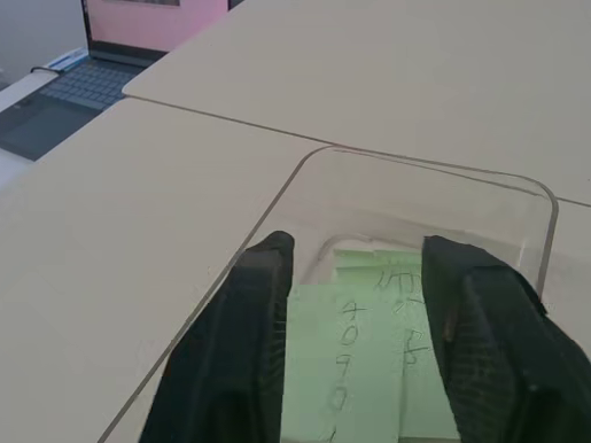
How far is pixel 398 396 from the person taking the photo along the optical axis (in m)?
0.17

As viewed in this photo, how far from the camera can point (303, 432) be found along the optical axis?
0.17 metres

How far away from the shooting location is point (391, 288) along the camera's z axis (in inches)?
8.06

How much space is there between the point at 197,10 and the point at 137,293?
2.018ft

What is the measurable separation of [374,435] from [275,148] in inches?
7.79

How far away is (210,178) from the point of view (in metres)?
0.30

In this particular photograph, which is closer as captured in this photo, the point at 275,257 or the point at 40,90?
the point at 275,257

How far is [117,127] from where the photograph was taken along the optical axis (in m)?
0.37

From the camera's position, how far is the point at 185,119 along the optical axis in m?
0.36

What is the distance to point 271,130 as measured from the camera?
1.081 ft

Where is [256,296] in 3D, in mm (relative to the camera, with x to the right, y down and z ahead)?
(-6, 12, 70)

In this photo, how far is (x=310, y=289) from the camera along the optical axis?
0.22 m

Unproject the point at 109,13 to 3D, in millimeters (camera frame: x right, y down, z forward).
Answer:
(-336, -378, 818)

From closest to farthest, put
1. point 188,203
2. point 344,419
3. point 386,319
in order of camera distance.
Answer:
1. point 344,419
2. point 386,319
3. point 188,203

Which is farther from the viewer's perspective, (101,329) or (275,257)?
(101,329)

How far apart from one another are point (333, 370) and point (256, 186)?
0.14 meters

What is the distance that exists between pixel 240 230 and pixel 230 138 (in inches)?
3.90
